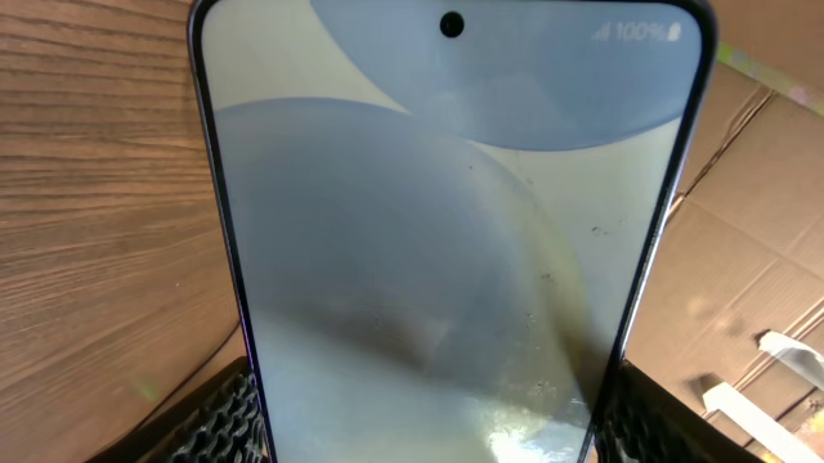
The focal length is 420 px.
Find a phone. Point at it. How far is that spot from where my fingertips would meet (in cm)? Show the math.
Where the fingertips would meet: at (409, 380), depth ~ 9.5 cm
Phone: at (447, 135), depth ~ 6.4 cm
Ahead = object depth - fingertip depth = 6.4 - 9.5 = -3.1 cm
Right of the fingertips ~ 0.6 cm
Down from the fingertips ~ -4.9 cm
Total distance = sqrt(ahead**2 + right**2 + down**2) = sqrt((-3.1)**2 + 0.6**2 + (-4.9)**2) = 5.8 cm
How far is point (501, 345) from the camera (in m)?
0.08
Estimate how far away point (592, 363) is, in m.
0.08
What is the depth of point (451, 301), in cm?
7.7
